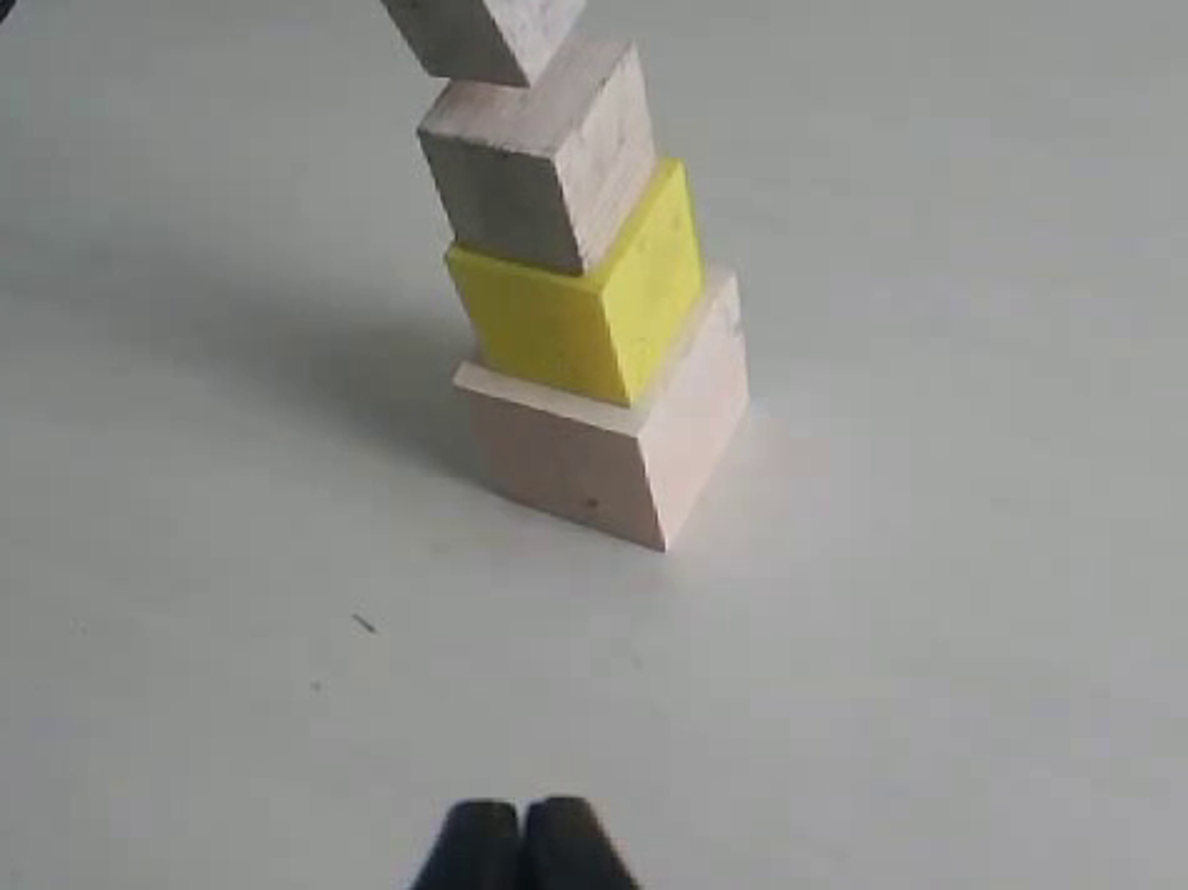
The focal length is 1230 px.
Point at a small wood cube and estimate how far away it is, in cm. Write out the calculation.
Position in the image: (541, 171)
Edge pixels: (446, 204), (650, 129)
Apparent size = sqrt((650 - 446)^2 + (204 - 129)^2) = 217 px
Real size ≈ 6.7 cm
Depth = focal length * real size / apparent size = 1230 * 6.7 / 217 = 38.0 cm
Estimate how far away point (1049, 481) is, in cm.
46.8
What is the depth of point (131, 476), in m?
0.581
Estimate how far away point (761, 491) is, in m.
0.496
